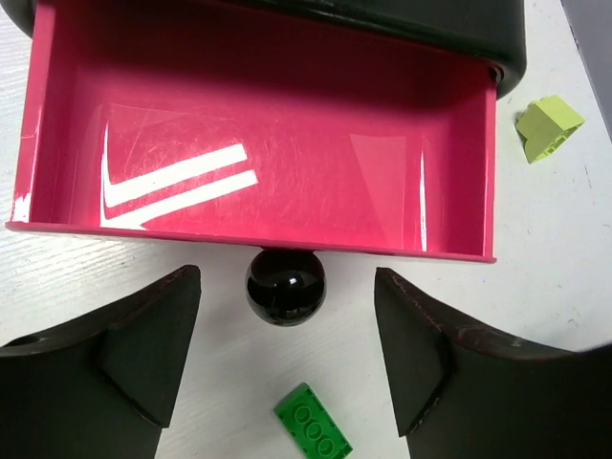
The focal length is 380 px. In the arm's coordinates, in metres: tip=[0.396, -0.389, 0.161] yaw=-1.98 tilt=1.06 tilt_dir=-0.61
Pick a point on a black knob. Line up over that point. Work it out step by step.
Black knob: at (285, 285)
Going straight down, the gripper lands at: (285, 275)
Error right in the picture ~ -0.005 m
Error up in the picture ~ -0.003 m
Picture right, in the arm's axes = (cos(yaw), sin(yaw)) = (cos(-1.98), sin(-1.98)) = (-0.398, -0.917)
Picture up, in the arm's axes = (-sin(yaw), cos(yaw)) = (0.917, -0.398)
Move = error right * picture right + error up * picture up = -0.005 * (-0.398, -0.917) + (-0.003) * (0.917, -0.398) = (-0.001, 0.006) m
Goal = tip + move = (0.396, -0.389) + (-0.001, 0.006) = (0.395, -0.383) m
Distance to move = sqrt((-0.001)**2 + 0.006**2) = 0.006 m
Already lined up (within 0.02 m)? 0.006 < 0.02, so yes
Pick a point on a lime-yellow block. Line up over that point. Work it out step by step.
Lime-yellow block: at (547, 127)
Going straight down, the gripper lands at: (285, 275)
Error right in the picture ~ 0.287 m
Error up in the picture ~ 0.145 m
Picture right, in the arm's axes = (cos(yaw), sin(yaw)) = (cos(-1.98), sin(-1.98)) = (-0.398, -0.917)
Picture up, in the arm's axes = (-sin(yaw), cos(yaw)) = (0.917, -0.398)
Move = error right * picture right + error up * picture up = 0.287 * (-0.398, -0.917) + 0.145 * (0.917, -0.398) = (0.019, -0.321) m
Goal = tip + move = (0.396, -0.389) + (0.019, -0.321) = (0.415, -0.710) m
Distance to move = sqrt(0.019**2 + (-0.321)**2) = 0.322 m
Already lined up (within 0.02 m)? 0.322 >= 0.02, so no
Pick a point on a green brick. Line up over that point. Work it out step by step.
Green brick: at (313, 423)
Going straight down, the gripper lands at: (285, 275)
Error right in the picture ~ 0.066 m
Error up in the picture ~ -0.107 m
Picture right, in the arm's axes = (cos(yaw), sin(yaw)) = (cos(-1.98), sin(-1.98)) = (-0.398, -0.917)
Picture up, in the arm's axes = (-sin(yaw), cos(yaw)) = (0.917, -0.398)
Move = error right * picture right + error up * picture up = 0.066 * (-0.398, -0.917) + (-0.107) * (0.917, -0.398) = (-0.124, -0.018) m
Goal = tip + move = (0.396, -0.389) + (-0.124, -0.018) = (0.272, -0.407) m
Distance to move = sqrt((-0.124)**2 + (-0.018)**2) = 0.125 m
Already lined up (within 0.02 m)? 0.125 >= 0.02, so no
